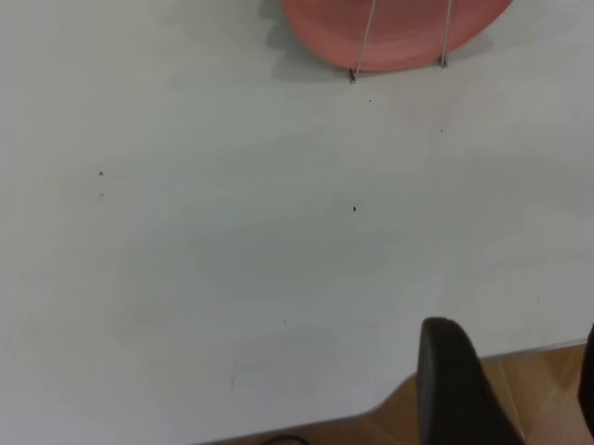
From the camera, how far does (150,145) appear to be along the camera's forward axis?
0.486 m

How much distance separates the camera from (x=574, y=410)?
0.397 meters

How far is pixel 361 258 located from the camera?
1.440ft

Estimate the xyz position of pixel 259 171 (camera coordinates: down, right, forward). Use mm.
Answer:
(-48, -36, 473)

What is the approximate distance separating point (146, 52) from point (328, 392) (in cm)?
34.6

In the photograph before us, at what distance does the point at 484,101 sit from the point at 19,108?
1.328 ft

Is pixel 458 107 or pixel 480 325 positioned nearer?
pixel 480 325

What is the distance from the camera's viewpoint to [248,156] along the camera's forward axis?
1.573ft

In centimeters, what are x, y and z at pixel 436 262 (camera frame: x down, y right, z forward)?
(2.6, 10.2, 43.6)

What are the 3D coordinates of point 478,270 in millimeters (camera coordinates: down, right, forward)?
(31, 133, 432)

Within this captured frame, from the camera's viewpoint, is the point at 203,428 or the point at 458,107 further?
the point at 458,107

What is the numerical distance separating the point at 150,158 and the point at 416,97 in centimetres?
23.5

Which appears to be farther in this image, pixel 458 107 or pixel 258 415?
pixel 458 107

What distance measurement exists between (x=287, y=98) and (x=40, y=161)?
0.215m

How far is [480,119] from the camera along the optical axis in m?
0.488

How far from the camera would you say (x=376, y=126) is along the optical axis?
48.8 centimetres

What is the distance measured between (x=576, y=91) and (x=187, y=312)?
0.376 m

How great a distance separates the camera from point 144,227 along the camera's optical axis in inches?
17.91

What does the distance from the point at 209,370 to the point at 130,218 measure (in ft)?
0.462

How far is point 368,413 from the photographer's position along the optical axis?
0.394m

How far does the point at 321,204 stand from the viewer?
459 millimetres
